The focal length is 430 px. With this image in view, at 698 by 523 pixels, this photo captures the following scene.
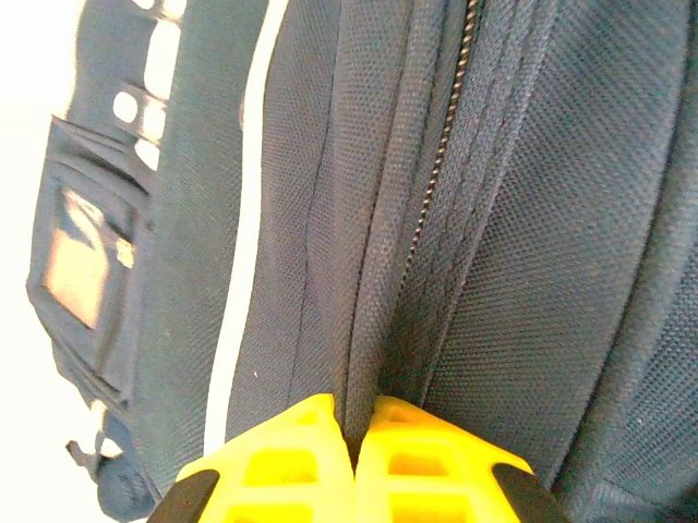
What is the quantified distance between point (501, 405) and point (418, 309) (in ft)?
0.091

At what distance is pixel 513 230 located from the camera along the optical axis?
0.270ft

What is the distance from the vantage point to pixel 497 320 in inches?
3.41

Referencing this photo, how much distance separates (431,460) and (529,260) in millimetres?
41

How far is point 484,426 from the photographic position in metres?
0.091

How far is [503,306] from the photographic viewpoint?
86 millimetres

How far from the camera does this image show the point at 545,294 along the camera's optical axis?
0.082 m

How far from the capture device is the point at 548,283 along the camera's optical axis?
0.268ft

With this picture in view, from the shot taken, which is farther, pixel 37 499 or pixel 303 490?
pixel 37 499

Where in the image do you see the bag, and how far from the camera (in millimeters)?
(545,218), 80 millimeters

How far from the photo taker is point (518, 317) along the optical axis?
85 millimetres

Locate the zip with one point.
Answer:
[442,163]

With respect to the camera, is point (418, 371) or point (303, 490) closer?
point (303, 490)

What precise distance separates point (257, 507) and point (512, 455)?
0.039 m

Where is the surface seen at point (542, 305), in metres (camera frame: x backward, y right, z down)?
(-0.083, 0.037, 0.009)

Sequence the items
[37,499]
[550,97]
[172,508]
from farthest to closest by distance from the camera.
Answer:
1. [37,499]
2. [550,97]
3. [172,508]

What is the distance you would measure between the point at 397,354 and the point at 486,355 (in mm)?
19

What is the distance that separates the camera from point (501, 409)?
0.090 m

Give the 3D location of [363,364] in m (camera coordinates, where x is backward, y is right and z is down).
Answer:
(-0.077, 0.003, 0.019)
